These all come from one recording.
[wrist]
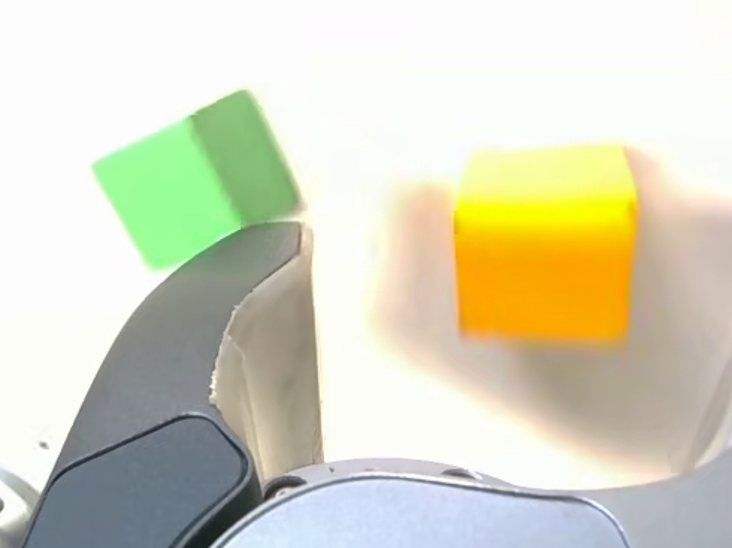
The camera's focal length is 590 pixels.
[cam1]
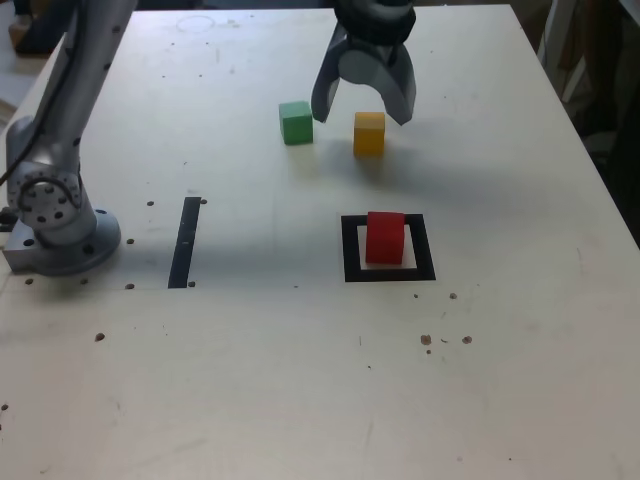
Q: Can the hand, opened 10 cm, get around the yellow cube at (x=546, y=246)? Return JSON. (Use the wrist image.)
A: {"result": true}
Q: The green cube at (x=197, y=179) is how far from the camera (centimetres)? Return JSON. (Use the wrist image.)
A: {"result_cm": 16.1}
